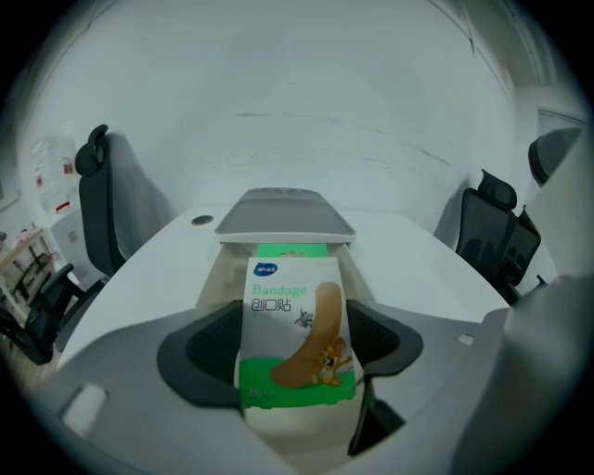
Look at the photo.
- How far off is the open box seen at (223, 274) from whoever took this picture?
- approximately 16.0 cm
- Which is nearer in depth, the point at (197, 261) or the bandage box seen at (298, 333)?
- the bandage box seen at (298, 333)
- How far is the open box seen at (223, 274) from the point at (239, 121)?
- approximately 45.1 cm
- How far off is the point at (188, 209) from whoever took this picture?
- approximately 43.6 cm
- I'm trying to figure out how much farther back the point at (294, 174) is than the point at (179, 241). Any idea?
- approximately 17.9 cm
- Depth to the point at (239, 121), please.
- approximately 34.6 cm
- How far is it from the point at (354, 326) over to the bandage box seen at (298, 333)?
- approximately 3.5 cm
